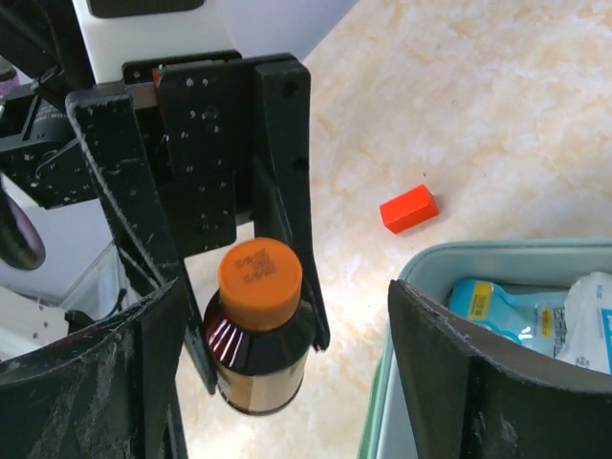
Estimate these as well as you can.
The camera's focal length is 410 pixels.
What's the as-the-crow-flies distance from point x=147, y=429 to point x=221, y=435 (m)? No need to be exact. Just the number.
0.42
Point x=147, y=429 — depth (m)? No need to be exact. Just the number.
0.11
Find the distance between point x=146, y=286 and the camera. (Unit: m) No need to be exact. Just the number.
0.19
